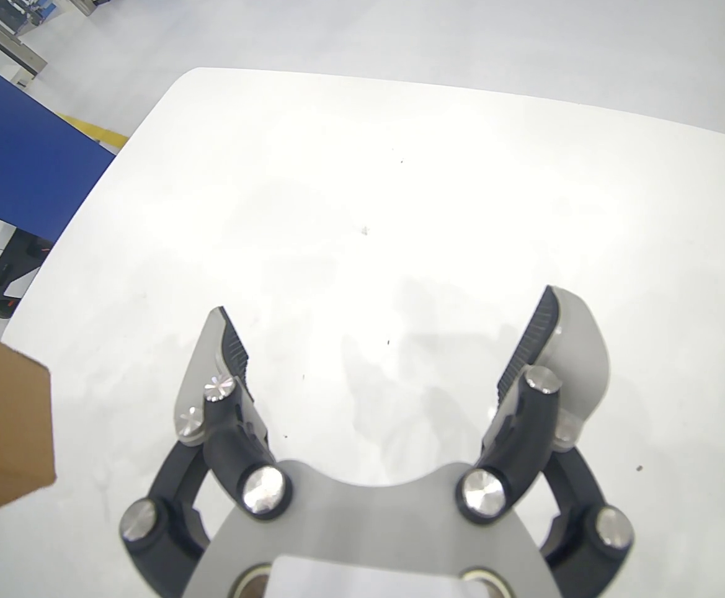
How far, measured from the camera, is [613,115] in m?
0.227

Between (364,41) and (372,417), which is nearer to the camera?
(372,417)

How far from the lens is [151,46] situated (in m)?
2.413

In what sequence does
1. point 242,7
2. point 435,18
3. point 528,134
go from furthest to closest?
point 242,7
point 435,18
point 528,134

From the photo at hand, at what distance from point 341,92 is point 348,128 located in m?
0.065

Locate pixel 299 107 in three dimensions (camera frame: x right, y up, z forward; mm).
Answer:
(-78, 245, 367)

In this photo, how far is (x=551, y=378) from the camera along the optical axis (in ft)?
0.242

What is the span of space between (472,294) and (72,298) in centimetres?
53.0

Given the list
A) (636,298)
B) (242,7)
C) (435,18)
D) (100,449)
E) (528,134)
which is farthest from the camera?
(242,7)

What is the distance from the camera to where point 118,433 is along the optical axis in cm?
29.9

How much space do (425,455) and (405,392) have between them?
0.043m

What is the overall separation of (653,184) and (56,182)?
1.568 m

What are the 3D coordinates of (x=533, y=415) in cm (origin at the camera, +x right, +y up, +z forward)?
(4.1, -2.8, 7.0)

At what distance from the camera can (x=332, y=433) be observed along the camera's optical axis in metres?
0.228

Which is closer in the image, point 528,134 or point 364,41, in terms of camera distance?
point 528,134

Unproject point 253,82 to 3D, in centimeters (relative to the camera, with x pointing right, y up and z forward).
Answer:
(-15.9, 32.2, 42.2)

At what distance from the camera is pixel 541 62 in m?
1.054

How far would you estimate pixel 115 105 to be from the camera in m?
2.254

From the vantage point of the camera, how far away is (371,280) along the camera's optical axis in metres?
0.257

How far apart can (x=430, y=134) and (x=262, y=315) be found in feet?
0.784

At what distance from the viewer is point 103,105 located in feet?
7.696

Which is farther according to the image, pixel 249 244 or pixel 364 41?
pixel 364 41

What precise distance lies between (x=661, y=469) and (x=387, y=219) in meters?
0.251
